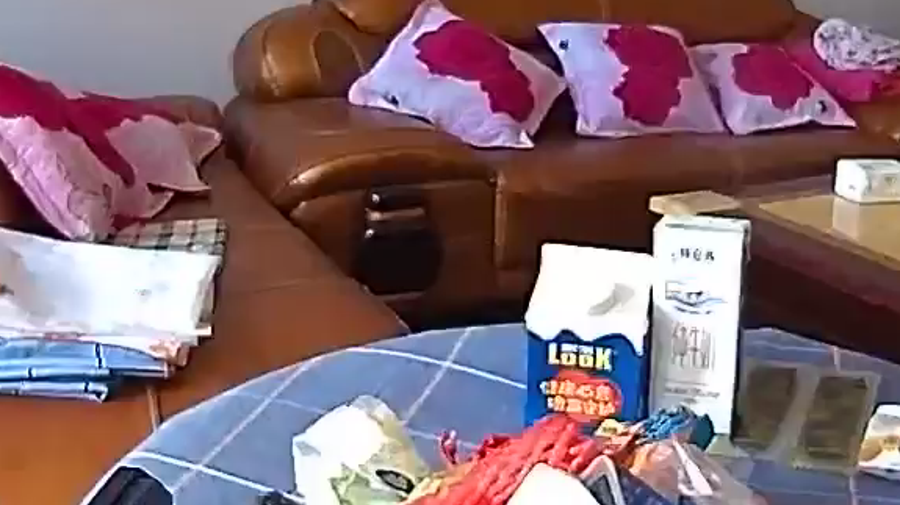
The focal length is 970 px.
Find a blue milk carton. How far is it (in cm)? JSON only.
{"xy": [592, 294], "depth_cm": 57.4}
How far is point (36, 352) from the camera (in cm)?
101.1
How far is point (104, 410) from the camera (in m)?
1.005
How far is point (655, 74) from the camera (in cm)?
278.4
